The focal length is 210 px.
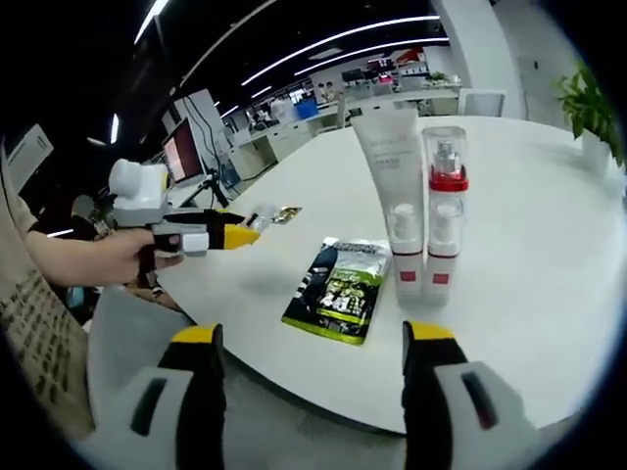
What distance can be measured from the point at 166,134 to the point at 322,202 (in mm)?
5271

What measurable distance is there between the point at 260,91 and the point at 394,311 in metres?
6.01

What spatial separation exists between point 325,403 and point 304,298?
144mm

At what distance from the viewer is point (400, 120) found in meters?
0.14

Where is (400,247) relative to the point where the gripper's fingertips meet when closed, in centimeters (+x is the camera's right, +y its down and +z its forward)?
(6.2, -4.4, 3.2)

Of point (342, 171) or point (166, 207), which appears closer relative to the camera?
point (166, 207)

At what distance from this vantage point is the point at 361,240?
12.43 inches

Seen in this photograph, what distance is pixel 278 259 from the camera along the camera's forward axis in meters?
0.36

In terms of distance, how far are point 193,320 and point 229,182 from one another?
157.27 inches

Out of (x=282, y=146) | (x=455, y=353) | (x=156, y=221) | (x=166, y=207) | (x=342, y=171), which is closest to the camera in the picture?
(x=455, y=353)

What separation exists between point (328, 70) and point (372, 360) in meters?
5.83

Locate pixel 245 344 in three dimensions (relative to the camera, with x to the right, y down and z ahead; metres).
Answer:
(-0.089, 0.149, 0.238)

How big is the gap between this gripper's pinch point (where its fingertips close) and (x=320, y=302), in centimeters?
12.7

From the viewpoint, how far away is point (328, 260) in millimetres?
305

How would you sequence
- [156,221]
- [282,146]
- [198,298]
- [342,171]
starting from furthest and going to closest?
[282,146] > [342,171] > [198,298] > [156,221]

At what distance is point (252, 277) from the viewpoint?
0.35 m

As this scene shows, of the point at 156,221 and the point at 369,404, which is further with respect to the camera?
the point at 156,221

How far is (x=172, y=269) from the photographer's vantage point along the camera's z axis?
1.641ft

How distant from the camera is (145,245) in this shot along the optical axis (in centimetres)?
17.9

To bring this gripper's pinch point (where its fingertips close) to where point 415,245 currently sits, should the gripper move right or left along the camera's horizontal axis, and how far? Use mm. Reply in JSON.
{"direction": "right", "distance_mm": 73}

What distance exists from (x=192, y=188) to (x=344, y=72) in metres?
5.07

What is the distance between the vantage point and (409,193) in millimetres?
175

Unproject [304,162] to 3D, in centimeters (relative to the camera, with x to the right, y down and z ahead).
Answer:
(-3.1, -28.7, 79.3)

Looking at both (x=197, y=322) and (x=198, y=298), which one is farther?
(x=198, y=298)

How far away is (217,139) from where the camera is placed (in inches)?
139.74

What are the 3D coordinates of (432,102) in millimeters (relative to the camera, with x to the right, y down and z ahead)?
(2444, -2660, 3006)

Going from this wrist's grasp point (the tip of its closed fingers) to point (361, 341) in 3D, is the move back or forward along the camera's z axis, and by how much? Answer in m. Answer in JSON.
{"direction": "forward", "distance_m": 0.063}
